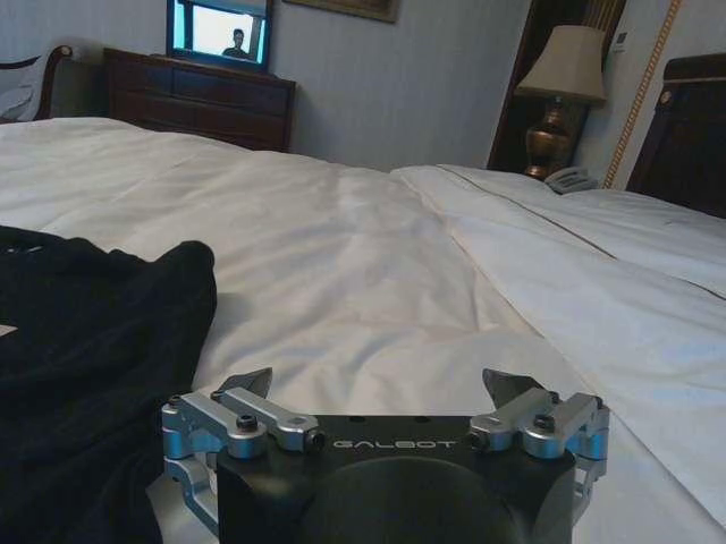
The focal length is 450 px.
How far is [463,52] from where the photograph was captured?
3.226 metres

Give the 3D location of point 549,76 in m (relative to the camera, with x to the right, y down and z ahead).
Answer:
(0.901, -0.938, 2.077)

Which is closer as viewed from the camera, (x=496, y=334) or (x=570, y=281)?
(x=496, y=334)

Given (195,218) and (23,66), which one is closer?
(195,218)

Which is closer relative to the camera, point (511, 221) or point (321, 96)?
point (511, 221)

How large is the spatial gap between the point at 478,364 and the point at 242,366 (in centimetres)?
21.0

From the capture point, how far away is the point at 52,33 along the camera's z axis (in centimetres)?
297.8

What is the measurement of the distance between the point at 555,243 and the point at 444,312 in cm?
21.4

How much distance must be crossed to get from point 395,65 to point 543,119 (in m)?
1.386

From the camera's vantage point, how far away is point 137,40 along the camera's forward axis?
9.958 ft

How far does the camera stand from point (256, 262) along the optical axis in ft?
1.865

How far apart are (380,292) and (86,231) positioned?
374mm

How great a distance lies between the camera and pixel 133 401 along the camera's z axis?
0.988 ft

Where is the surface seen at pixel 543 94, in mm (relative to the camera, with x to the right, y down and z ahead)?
(896, -873, 2130)

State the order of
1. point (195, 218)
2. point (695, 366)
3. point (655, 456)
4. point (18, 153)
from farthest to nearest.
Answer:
point (18, 153) → point (195, 218) → point (695, 366) → point (655, 456)

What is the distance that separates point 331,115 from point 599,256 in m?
3.038

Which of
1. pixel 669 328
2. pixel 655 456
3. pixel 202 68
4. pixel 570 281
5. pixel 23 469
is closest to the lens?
pixel 23 469

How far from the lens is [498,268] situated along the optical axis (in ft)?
2.282

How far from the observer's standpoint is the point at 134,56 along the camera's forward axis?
8.718ft

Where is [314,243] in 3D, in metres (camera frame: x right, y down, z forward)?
(-0.065, -0.049, 0.671)

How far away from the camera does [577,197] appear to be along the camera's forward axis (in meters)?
1.542

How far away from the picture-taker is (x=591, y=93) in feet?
6.701

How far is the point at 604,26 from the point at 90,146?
2.410 metres
